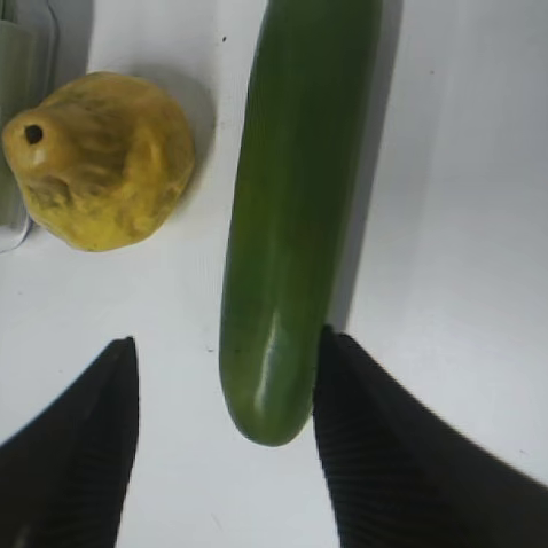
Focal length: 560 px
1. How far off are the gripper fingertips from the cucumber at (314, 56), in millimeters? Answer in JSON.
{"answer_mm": 111}
